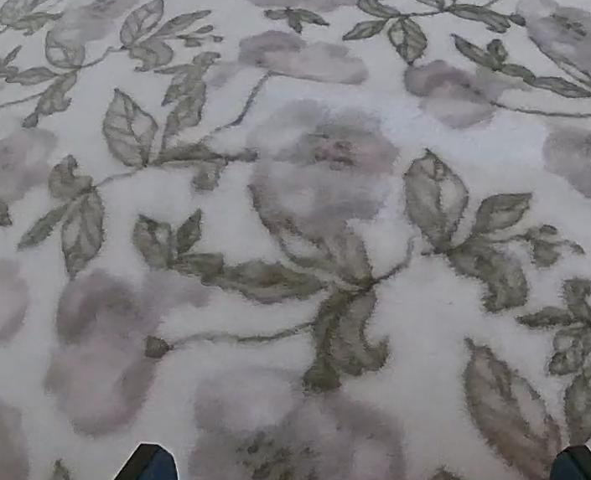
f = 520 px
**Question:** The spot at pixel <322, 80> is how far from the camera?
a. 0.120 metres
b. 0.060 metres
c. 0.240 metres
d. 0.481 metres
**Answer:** c

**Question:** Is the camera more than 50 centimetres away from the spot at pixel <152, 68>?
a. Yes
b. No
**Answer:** b

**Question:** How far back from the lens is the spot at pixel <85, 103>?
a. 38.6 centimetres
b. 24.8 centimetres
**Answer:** b

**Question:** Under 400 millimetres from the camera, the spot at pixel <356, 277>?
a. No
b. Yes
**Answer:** b

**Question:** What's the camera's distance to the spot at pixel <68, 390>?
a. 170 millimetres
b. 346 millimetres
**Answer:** a

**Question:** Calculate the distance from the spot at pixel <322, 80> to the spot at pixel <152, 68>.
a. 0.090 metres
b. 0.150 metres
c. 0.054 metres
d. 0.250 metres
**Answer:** a

